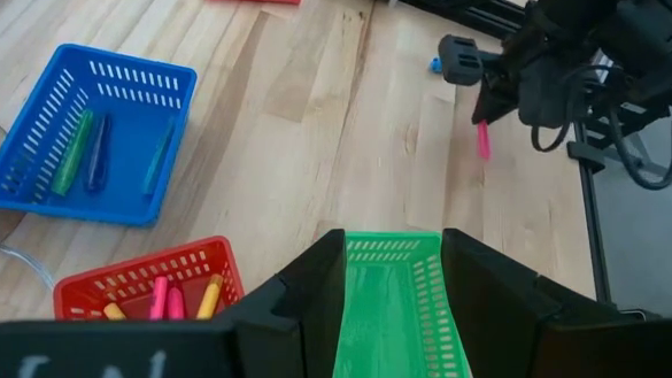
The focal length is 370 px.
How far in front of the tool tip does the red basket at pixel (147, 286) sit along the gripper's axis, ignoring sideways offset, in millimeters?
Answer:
152 millimeters
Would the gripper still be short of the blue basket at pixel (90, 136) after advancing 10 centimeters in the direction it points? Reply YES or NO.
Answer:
YES
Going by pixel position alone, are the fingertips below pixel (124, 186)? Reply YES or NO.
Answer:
YES
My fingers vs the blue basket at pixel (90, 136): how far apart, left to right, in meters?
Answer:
left by 0.267 meters
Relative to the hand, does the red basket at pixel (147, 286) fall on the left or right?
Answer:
left
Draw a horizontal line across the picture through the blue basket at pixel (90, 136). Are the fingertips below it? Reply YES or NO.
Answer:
YES
